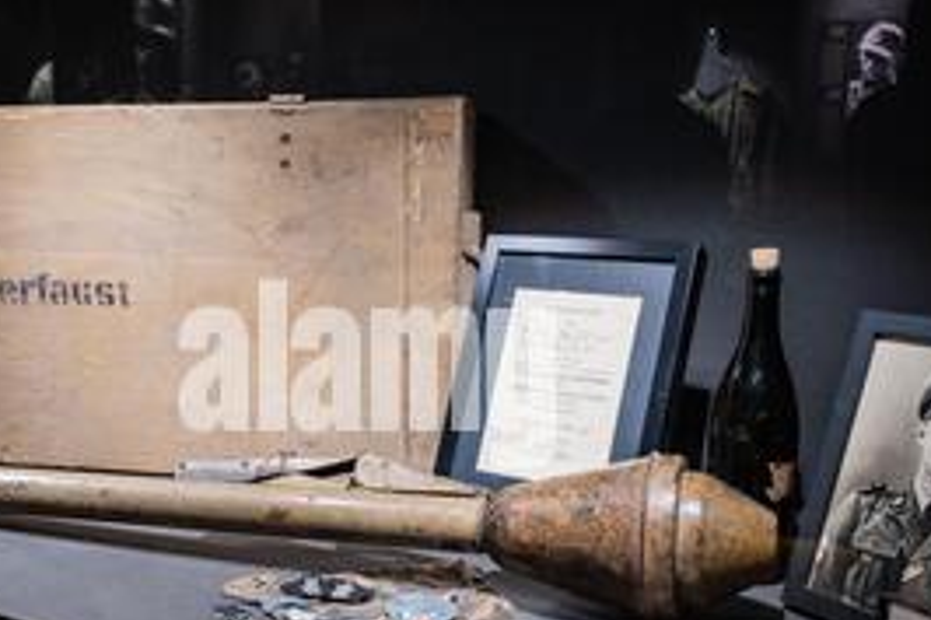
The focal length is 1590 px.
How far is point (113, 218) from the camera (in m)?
1.88
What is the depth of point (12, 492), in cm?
178.6
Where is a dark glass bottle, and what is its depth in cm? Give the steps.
Position in the image: (757, 404)
Opposite edges: (761, 250), (785, 534)
Apparent size = sqrt((785 - 761)**2 + (534 - 250)**2) = 285 px
Physical size ~ 30.1 cm
Depth = focal length * physical size / apparent size = 1590 * 30.1 / 285 = 167.9 cm
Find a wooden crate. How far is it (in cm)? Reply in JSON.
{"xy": [19, 267], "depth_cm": 192.5}
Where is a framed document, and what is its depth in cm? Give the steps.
Position in the image: (568, 355)
Opposite edges: (463, 478), (666, 246)
Apparent size = sqrt((666 - 463)**2 + (478 - 246)**2) = 308 px
Physical size ~ 33.6 cm
Depth = focal length * physical size / apparent size = 1590 * 33.6 / 308 = 173.5 cm
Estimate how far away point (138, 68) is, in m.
2.16
